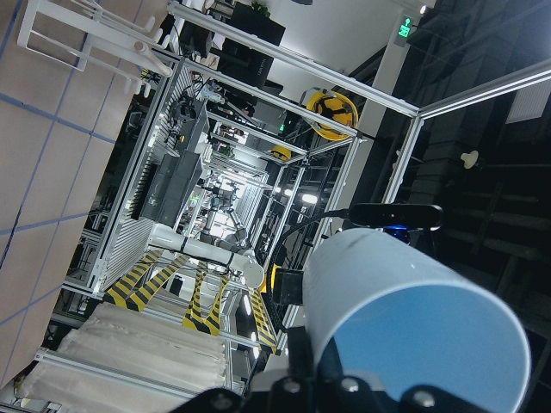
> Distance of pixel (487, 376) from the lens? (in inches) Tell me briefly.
Pixel (487, 376) is at a depth of 5.9 inches.
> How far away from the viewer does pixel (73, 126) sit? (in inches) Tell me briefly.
Pixel (73, 126) lies at roughly 35.5 inches from the camera.
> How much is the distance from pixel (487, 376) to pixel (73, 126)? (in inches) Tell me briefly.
The straight-line distance between pixel (487, 376) and pixel (73, 126) is 37.7 inches.
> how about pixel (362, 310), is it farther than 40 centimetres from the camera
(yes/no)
no
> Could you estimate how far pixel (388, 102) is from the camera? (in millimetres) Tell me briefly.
From the lens, pixel (388, 102) is about 1336 millimetres away.
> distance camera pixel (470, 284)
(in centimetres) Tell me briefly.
Seen from the camera, pixel (470, 284) lies at a depth of 12.7 centimetres.
